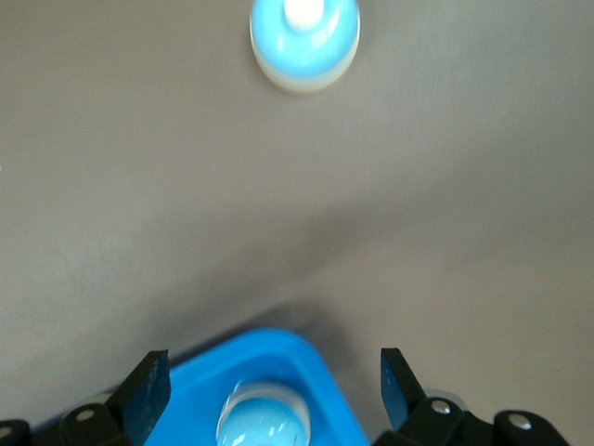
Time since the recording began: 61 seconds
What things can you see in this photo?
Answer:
There are two rounded blue and white objects, a blue tray or shallow container, and two black gripper fingers on a plain greyish surface.
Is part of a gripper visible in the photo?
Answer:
Yes, two black gripper fingers can be seen.
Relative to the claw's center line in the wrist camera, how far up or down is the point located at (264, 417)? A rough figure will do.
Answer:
65 millimetres down
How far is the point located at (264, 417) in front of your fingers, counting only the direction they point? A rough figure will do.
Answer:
49 millimetres
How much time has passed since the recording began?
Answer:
61 seconds have passed since the recording began.
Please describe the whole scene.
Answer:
A gripper's black fingers reach in from the bottom corners over a smooth greyish surface. Between them is a blue tray or shallow container with a rounded blue and white object in it, and a similar object sits at the top edge. Soft shadows fall across the otherwise empty surface.
